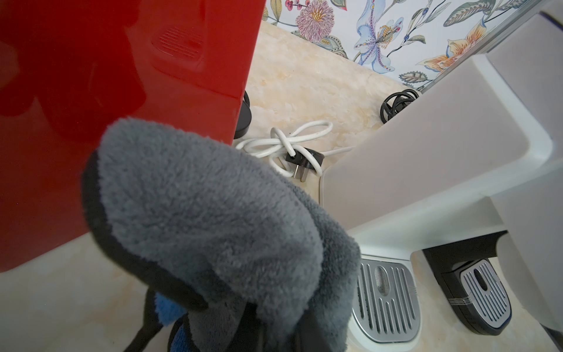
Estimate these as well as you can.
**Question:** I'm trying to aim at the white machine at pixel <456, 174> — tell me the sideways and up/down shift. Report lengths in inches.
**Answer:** 4.7 inches right; 1.1 inches up

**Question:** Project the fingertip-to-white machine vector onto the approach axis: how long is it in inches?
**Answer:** roughly 2.2 inches

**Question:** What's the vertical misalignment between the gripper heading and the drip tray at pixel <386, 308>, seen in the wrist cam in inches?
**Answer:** 4.8 inches down

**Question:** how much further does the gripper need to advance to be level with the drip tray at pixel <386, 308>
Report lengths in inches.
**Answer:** roughly 2.4 inches

